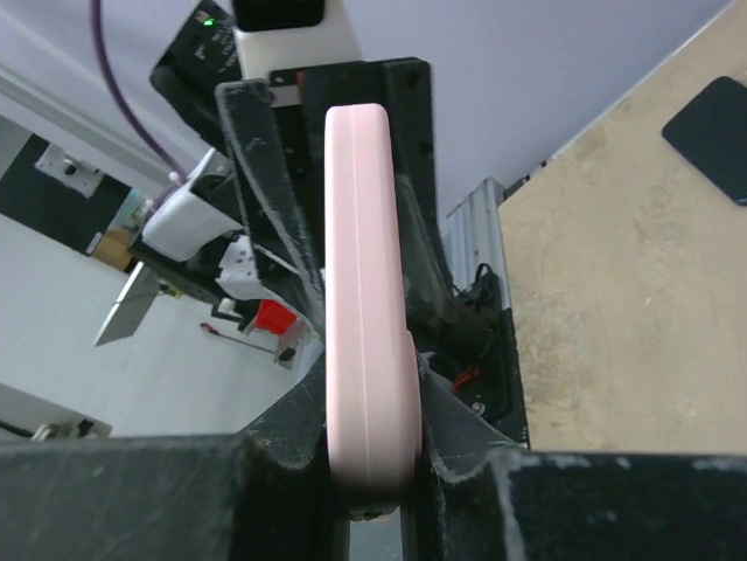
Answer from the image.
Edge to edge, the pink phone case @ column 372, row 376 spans 12 millimetres.
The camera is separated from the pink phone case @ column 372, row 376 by 75 millimetres.
